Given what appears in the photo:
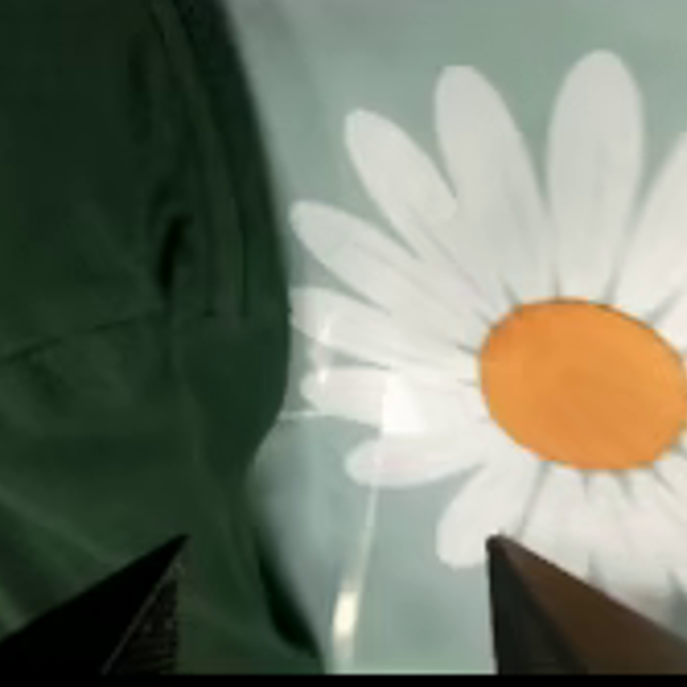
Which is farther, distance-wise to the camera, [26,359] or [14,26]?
[26,359]

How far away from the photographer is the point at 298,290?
0.621 feet

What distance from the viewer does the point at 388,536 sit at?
0.725ft

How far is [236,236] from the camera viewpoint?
0.184 meters

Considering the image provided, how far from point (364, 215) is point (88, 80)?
5.8 centimetres

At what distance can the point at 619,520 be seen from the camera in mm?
189

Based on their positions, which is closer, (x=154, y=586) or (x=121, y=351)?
(x=154, y=586)

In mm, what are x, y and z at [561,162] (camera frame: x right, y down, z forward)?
(35, -29, 153)

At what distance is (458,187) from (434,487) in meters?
0.072

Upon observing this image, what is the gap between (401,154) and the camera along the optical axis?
0.163 meters

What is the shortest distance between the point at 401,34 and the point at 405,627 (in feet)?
0.492

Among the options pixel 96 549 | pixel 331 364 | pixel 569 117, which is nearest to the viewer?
pixel 569 117

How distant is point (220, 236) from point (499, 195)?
56 mm

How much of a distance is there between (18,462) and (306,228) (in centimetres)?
13.2

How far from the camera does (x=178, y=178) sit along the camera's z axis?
18.2 centimetres

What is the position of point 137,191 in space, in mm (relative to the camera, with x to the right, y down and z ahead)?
(-41, -30, 188)

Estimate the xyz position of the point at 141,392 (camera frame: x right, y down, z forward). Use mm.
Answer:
(-48, 12, 225)

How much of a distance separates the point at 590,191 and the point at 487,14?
0.105 feet

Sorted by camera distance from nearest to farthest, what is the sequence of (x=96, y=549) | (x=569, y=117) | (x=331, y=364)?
1. (x=569, y=117)
2. (x=331, y=364)
3. (x=96, y=549)

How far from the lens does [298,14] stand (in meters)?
0.156

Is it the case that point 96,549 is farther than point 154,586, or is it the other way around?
point 96,549

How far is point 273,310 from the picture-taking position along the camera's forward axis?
192 mm

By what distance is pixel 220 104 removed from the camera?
17.0 centimetres
